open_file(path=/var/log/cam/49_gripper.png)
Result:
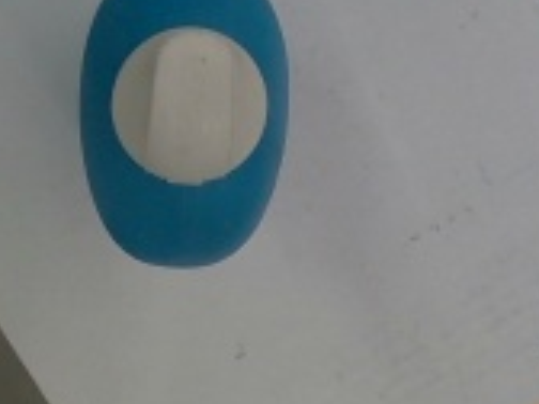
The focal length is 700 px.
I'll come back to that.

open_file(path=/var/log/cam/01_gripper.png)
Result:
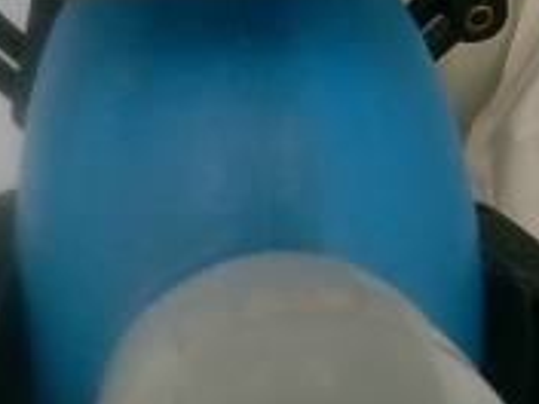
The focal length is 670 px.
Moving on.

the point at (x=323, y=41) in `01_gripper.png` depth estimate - 80 mm
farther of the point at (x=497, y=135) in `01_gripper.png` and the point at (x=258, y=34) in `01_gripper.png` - The point at (x=497, y=135) in `01_gripper.png`
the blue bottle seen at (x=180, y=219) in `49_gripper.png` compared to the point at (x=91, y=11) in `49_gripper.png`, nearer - The blue bottle seen at (x=180, y=219) in `49_gripper.png`
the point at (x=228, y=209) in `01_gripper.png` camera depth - 74 mm
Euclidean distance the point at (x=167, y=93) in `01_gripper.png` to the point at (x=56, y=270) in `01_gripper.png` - 25 mm
